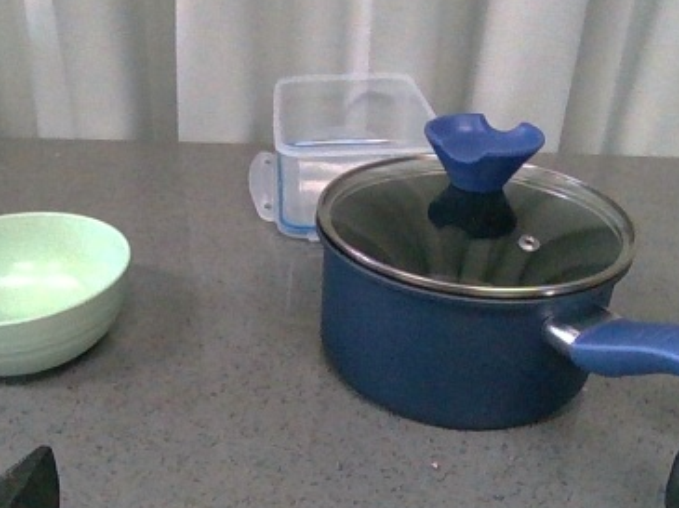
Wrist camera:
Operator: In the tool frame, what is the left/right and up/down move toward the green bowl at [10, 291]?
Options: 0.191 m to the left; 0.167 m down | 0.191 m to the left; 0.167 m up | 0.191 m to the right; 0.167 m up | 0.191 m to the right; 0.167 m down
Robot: 0.191 m to the left; 0.167 m down
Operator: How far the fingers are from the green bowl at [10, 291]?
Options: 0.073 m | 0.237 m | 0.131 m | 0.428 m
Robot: 0.428 m
